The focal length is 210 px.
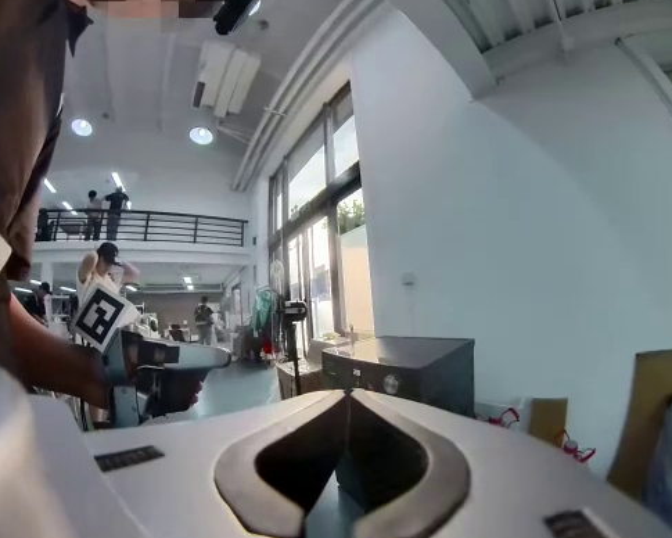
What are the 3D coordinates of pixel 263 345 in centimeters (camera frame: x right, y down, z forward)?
(-140.6, 145.7, 377.6)

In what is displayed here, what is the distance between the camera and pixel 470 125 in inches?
44.71

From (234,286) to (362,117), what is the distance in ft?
17.586

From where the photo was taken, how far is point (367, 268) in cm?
241.4

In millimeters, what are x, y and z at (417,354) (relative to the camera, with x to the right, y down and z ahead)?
(323, 337, 748)

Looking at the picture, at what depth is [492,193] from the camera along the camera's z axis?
1.041 metres

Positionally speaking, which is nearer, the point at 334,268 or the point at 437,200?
the point at 437,200

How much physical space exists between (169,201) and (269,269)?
3431 millimetres

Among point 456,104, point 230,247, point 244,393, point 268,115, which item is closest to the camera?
point 456,104

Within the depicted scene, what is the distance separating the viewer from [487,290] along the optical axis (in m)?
1.046

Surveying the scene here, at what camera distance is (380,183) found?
5.898ft

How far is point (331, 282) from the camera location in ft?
9.281

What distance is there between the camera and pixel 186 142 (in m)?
4.802

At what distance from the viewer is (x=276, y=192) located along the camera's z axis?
208.67 inches

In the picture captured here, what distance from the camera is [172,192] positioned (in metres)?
4.889

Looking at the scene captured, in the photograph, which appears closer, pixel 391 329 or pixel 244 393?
pixel 391 329

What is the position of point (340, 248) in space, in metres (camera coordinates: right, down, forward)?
(0.055, -0.277, 2.869)

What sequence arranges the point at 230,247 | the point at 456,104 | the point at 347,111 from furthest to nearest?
the point at 230,247 > the point at 347,111 > the point at 456,104

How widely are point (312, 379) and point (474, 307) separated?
1.488 metres

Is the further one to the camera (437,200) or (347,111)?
(347,111)

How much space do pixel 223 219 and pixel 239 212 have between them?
503 mm

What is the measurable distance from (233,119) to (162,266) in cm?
422.7

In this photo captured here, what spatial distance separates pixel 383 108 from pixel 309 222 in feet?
6.914
